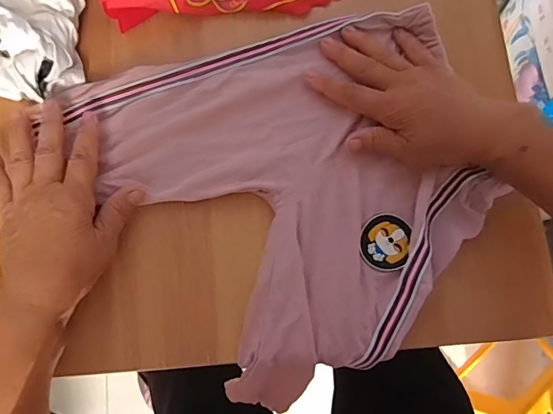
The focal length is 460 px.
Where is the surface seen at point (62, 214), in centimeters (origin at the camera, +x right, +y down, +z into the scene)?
(-15.5, 0.6, 33.7)

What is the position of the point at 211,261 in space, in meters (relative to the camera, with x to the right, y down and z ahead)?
(-0.053, 0.045, 0.377)

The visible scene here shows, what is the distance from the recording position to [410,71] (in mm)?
391

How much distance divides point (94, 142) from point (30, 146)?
0.161 feet

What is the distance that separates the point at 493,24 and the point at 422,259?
0.253m

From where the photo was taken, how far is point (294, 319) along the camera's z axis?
354 millimetres

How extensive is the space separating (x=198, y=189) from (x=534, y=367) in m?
1.059

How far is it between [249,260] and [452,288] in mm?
170

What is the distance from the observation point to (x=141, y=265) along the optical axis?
0.374 metres

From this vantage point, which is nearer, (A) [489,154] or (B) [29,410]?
(B) [29,410]

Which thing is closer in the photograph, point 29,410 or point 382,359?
point 29,410

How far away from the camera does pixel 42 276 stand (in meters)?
0.314

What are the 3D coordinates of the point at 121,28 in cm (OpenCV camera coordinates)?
(-14.0, -16.0, 42.7)

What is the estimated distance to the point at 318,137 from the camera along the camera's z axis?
1.312 feet

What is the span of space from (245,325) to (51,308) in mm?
139

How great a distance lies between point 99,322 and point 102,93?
19.4 cm

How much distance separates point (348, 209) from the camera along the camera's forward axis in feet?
1.255

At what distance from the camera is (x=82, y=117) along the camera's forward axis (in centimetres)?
38.6

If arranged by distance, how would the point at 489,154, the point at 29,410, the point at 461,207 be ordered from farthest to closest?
the point at 461,207
the point at 489,154
the point at 29,410

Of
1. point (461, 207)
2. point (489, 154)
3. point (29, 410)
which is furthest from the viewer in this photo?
point (461, 207)

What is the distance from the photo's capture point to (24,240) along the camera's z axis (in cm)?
32.8

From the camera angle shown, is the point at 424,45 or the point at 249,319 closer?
the point at 249,319

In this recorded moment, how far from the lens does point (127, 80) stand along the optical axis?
410mm
